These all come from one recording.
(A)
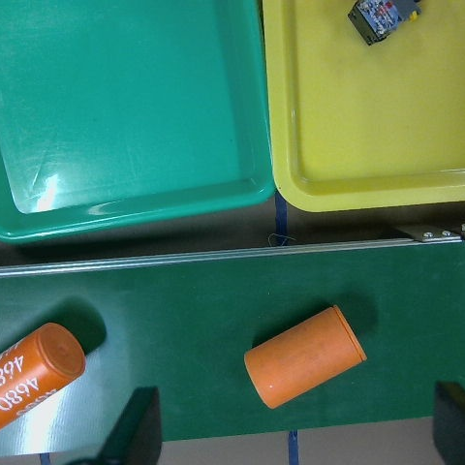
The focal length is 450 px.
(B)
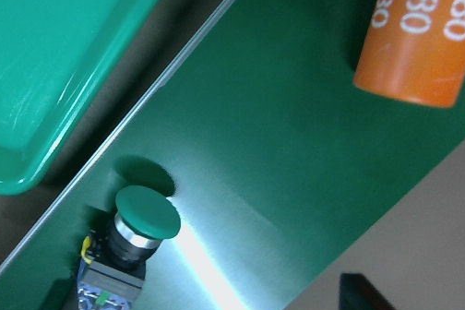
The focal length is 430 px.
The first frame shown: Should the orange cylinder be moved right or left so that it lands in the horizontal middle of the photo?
right
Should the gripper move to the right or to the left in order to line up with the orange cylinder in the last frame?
right
